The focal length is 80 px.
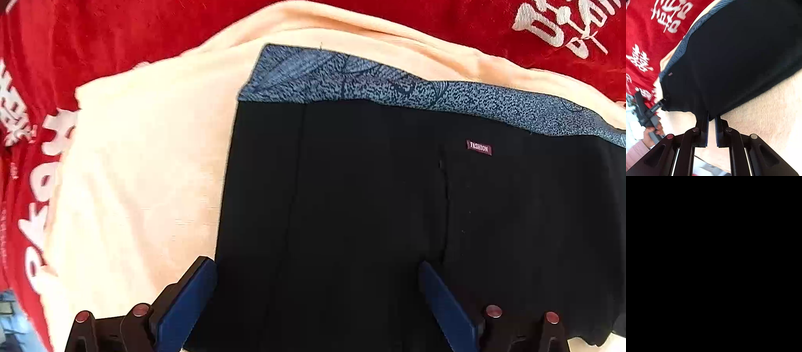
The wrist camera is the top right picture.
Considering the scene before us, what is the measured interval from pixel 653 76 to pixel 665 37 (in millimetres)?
377

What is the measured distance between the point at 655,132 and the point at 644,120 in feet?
0.22

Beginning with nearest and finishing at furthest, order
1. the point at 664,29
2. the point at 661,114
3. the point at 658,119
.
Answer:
the point at 664,29, the point at 658,119, the point at 661,114

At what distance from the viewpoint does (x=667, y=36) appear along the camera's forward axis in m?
0.24

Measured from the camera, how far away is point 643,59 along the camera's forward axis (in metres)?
0.31

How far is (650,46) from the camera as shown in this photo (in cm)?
25.8

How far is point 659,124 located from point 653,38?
0.36 meters

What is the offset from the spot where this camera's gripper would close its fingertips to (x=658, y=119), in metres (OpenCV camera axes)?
(-0.231, 0.091, 0.153)

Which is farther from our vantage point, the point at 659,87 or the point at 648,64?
the point at 659,87

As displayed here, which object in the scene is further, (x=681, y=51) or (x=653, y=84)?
(x=653, y=84)

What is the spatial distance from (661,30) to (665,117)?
44.5 cm

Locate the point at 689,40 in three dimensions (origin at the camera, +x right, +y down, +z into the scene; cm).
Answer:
(-6.5, -12.9, 19.4)

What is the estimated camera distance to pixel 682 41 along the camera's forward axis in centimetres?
21.3

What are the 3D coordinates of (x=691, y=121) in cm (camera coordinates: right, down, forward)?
(-6.5, 9.9, 22.5)

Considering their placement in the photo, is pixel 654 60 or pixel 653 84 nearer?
pixel 654 60

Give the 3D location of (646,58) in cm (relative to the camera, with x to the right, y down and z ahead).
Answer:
(-34.9, -16.3, 30.8)

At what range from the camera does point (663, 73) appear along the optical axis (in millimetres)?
328

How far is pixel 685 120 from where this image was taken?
247 millimetres

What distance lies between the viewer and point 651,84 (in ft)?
1.85

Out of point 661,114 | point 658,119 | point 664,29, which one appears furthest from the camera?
point 661,114

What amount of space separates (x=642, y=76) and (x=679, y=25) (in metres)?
0.48

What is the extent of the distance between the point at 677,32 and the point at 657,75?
1.287 feet

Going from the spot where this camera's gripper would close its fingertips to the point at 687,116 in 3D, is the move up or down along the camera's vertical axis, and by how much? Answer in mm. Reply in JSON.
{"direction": "down", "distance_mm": 45}

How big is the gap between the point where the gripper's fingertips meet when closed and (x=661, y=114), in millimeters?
498

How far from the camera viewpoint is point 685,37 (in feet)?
0.65
